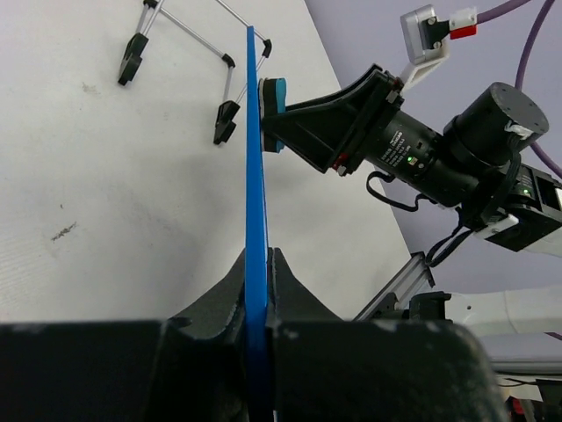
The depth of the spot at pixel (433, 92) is 78.6 cm.
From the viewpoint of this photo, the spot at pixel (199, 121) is 50.0 cm away.
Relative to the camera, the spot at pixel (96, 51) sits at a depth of 41.4 cm.
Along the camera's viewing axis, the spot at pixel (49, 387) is 3.1 cm out.
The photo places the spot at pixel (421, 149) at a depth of 31.4 cm.
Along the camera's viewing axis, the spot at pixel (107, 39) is 43.1 cm out.
